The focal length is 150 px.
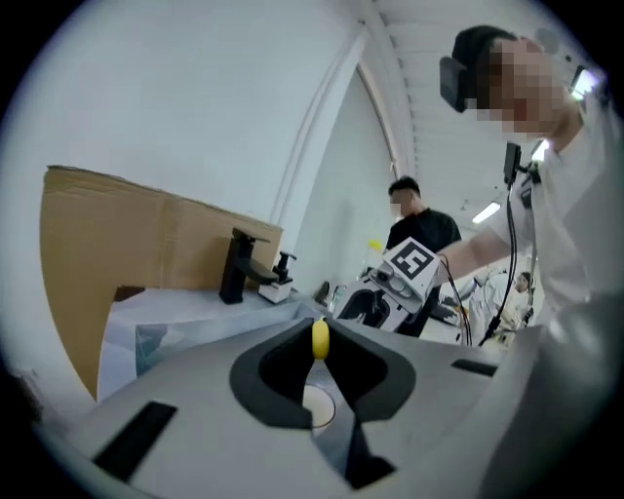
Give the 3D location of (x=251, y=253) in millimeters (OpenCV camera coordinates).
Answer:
(-146, 12, 317)

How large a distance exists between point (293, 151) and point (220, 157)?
25.5cm

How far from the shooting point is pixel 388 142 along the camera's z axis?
167.2 centimetres

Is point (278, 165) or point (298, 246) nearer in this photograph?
point (278, 165)

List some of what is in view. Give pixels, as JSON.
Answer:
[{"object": "cardboard", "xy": [116, 235]}]

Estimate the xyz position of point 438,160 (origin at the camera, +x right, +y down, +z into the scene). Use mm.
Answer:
(2169, -1563, 1914)

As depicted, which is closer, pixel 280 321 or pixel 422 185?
pixel 280 321

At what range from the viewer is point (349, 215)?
53.31 inches

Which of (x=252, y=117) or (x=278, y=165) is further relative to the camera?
(x=278, y=165)

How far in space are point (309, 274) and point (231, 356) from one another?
106.8 centimetres

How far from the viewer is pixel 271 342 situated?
0.216ft

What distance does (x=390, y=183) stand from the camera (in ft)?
7.405

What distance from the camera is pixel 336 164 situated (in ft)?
3.220

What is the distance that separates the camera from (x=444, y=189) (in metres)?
2.590

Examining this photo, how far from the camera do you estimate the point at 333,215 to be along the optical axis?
1140mm

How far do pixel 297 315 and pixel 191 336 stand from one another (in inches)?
12.19

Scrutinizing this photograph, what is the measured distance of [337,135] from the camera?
0.890 metres

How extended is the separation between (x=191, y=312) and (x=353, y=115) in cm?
153.5
